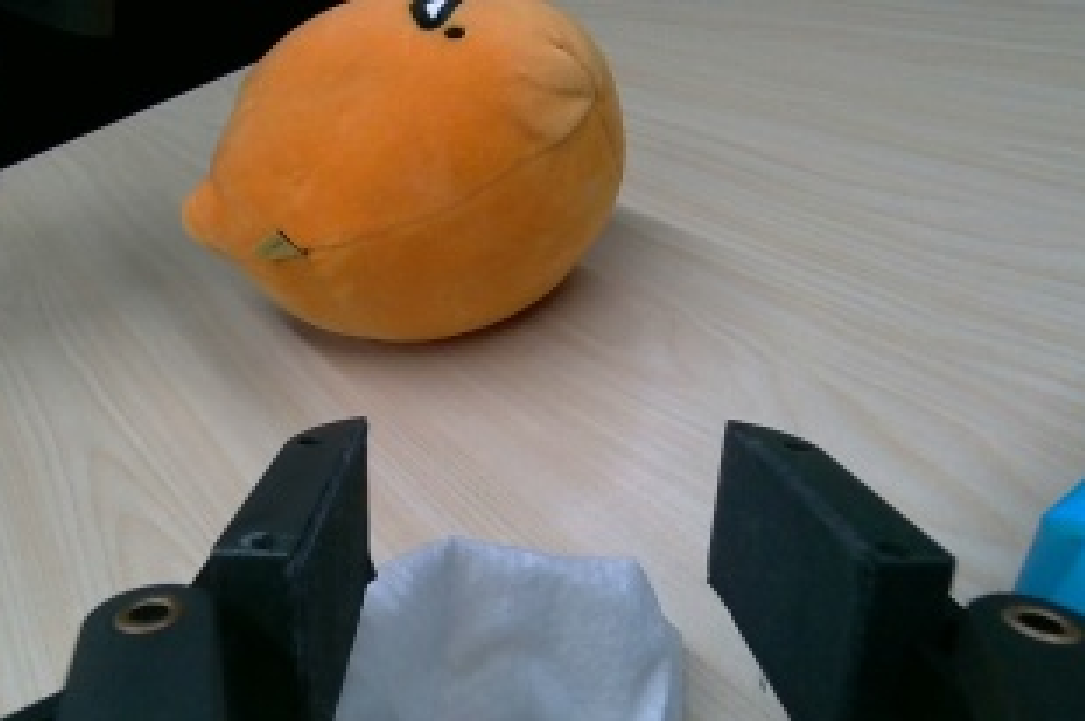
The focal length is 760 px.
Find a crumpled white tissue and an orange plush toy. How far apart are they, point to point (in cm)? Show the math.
Crumpled white tissue: at (498, 684), depth ≈ 14.2 cm
Orange plush toy: at (428, 159), depth ≈ 21.8 cm
Offset across the image ≈ 12.5 cm
Depth offset = 21.8 − 14.2 = 7.6 cm
Straight-line distance = √(offset across the image² + depth offset²) = √(12.5² + 7.6²) = 14.6 cm
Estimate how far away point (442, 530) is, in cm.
21.6
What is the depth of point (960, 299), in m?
0.246
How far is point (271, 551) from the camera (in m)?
0.071
